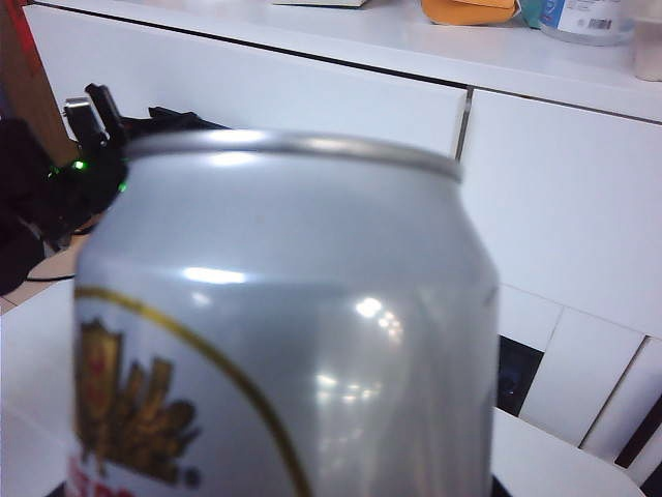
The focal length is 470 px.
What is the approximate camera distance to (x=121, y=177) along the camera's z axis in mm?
485

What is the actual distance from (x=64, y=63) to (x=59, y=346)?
405 mm

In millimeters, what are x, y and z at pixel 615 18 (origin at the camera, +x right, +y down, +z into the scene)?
(236, -194, 398)

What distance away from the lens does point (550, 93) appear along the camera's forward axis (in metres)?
0.365

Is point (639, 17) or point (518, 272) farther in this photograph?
point (518, 272)

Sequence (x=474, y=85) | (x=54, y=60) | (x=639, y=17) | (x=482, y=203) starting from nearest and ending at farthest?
1. (x=639, y=17)
2. (x=474, y=85)
3. (x=482, y=203)
4. (x=54, y=60)

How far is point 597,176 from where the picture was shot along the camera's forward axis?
1.242 feet

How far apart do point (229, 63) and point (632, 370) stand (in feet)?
1.703

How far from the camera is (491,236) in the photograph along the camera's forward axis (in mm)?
458

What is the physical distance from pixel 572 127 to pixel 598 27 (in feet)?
0.358

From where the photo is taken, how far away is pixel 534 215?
0.424 metres

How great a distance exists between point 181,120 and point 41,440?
373mm

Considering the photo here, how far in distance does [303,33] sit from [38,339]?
469 millimetres

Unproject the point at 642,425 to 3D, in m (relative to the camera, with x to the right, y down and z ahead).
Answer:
(0.307, 0.179, 0.473)

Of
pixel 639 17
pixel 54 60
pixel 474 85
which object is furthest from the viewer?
pixel 54 60

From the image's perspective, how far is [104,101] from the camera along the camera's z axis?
1.515 feet

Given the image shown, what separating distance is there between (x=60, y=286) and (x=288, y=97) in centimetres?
41.3

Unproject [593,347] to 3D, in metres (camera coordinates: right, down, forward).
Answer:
(0.252, 0.099, 0.465)

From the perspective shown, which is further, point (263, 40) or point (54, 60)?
point (54, 60)

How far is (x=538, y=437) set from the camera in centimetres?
48.4

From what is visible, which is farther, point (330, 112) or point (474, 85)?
point (330, 112)

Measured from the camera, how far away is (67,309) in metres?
0.610

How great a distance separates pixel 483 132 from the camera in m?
0.408
